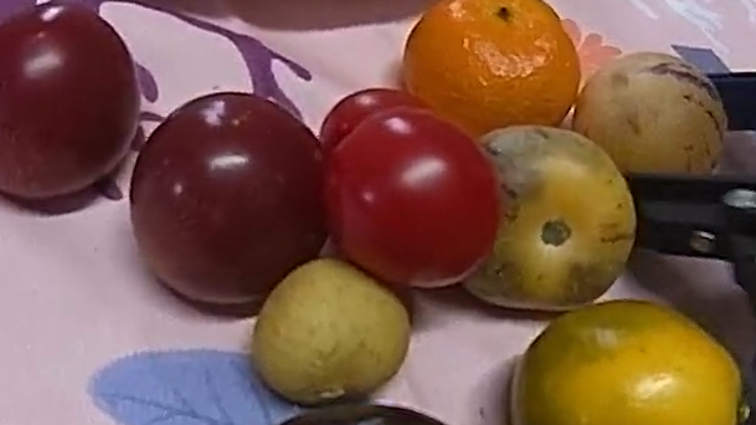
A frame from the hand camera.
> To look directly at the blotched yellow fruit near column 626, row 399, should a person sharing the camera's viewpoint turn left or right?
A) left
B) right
B
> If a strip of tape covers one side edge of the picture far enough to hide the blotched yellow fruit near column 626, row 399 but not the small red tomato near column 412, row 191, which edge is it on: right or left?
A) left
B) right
B
